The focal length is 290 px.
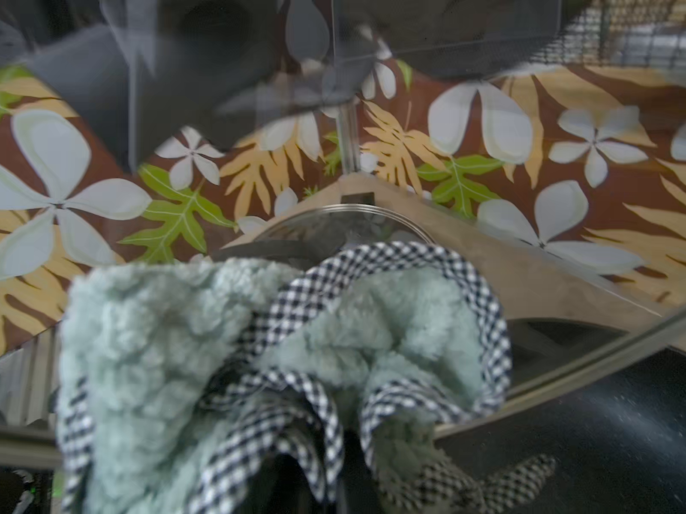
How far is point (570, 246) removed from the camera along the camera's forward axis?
48.0cm

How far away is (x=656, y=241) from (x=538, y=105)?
8.58 inches

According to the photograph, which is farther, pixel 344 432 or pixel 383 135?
pixel 383 135

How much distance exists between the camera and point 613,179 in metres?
0.397

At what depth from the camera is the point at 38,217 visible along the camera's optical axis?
43.1cm

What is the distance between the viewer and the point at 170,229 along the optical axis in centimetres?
57.9

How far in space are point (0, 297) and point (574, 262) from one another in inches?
37.14

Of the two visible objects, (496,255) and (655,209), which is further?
(496,255)

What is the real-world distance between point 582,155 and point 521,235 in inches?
6.11

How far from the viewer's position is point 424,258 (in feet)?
0.244

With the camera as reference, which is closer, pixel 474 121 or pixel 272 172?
pixel 474 121

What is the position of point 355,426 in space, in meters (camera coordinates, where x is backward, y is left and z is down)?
(-0.072, -0.003, 0.039)

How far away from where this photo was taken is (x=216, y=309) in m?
0.061

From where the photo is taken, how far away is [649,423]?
0.940ft

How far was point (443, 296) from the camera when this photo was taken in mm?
76

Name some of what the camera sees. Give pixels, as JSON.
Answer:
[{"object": "cloth", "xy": [266, 347]}]

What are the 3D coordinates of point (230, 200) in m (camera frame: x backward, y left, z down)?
(-0.638, 0.257, -0.120)

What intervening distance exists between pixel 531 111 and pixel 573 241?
0.196 metres
